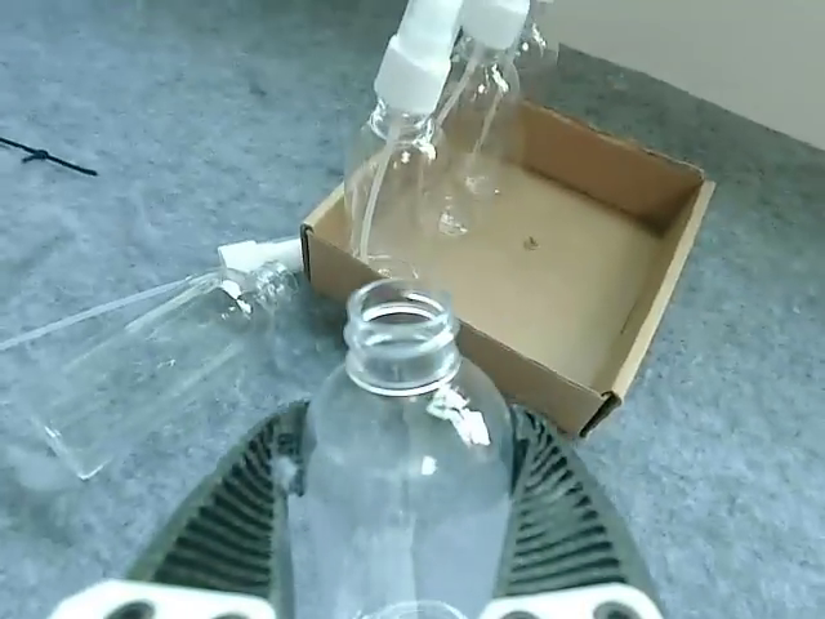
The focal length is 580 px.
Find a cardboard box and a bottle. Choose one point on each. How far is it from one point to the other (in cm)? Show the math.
Cardboard box: pixel (562, 284), depth ≈ 30.3 cm
Bottle: pixel (407, 448), depth ≈ 10.5 cm
Offset across the image ≈ 8.4 cm
Depth offset = 30.3 − 10.5 = 19.8 cm
Total distance = √(offset across the image² + depth offset²) = √(8.4² + 19.8²) = 21.5 cm
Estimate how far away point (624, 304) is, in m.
0.299
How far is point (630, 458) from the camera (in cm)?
25.1
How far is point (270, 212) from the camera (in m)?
0.310
